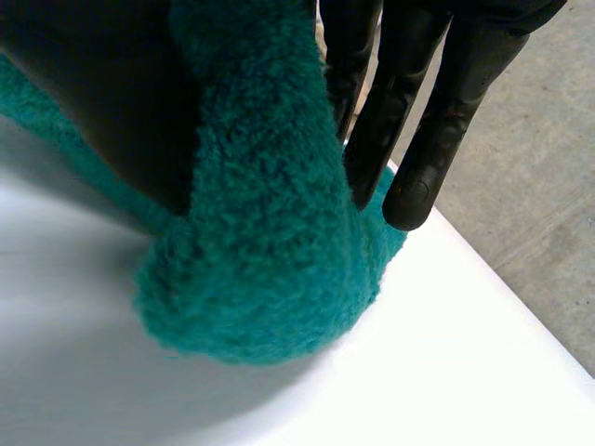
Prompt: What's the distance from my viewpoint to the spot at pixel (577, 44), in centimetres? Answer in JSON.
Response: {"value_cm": 58.4}

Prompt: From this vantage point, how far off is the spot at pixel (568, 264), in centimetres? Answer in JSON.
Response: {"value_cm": 54.4}

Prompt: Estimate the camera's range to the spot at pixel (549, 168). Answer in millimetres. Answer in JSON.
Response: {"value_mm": 580}

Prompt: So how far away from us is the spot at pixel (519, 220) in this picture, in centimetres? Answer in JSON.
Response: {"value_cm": 59.7}

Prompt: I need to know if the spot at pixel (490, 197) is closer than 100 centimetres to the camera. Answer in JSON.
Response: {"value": true}

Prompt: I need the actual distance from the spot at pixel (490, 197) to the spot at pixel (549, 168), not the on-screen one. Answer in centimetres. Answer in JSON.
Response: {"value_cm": 9.6}

